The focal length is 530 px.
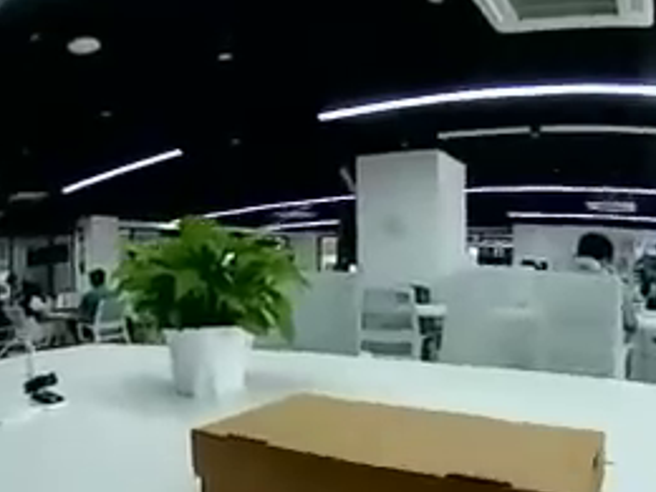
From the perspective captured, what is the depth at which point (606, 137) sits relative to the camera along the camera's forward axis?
201.71 inches

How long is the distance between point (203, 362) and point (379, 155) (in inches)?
198.07

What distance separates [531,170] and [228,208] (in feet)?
10.597

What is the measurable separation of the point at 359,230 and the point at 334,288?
360.3 cm

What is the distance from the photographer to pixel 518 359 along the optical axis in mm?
1244

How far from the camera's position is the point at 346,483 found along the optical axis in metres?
0.323

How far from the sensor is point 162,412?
31.71 inches

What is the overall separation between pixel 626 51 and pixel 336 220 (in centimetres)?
340.1

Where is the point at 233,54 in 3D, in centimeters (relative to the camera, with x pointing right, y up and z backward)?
(-65.8, 143.3, -367.1)

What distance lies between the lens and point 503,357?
1.268 m

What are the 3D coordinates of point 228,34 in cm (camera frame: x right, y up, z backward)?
(-64.9, 148.9, -340.4)

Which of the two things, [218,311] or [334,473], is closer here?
[334,473]

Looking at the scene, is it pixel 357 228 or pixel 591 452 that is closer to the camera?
pixel 591 452

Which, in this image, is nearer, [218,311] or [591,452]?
[591,452]

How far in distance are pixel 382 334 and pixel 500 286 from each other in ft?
7.644

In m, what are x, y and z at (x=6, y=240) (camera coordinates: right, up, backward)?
(-3.548, 0.278, -5.197)

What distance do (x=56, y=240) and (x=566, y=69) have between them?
5.252 meters

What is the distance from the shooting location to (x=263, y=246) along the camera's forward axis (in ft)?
3.266

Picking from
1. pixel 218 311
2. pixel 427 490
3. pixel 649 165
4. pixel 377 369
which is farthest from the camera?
pixel 649 165

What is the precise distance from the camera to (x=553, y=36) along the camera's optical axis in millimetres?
3217

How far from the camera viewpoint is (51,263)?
17.588 ft

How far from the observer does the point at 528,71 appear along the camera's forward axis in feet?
12.388

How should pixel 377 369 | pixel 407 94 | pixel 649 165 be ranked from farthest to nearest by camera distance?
pixel 649 165 > pixel 407 94 > pixel 377 369
